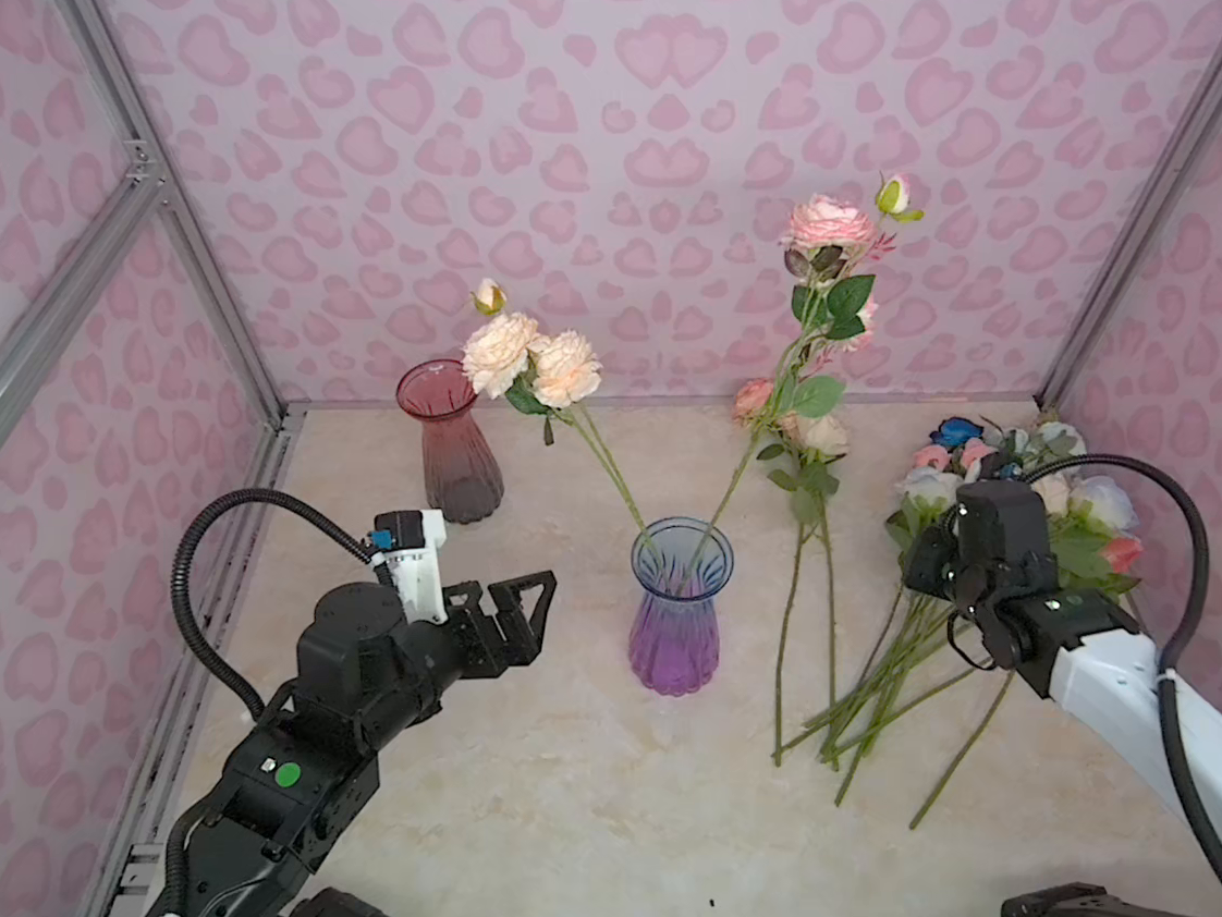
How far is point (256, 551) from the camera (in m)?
1.09
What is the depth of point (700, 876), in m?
0.81
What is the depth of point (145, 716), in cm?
96.7
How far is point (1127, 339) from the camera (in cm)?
109.9
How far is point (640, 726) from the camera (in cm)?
91.2
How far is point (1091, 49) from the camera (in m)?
0.89
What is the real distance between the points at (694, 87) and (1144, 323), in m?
0.66
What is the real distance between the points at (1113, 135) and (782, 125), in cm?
38.7
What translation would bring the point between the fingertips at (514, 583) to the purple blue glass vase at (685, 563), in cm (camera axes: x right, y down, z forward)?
16.1, -0.7, 9.8
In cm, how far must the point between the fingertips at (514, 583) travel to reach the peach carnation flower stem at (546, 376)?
18.6
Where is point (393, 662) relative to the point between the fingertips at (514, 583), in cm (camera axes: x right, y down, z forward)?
-5.8, 2.9, -18.1
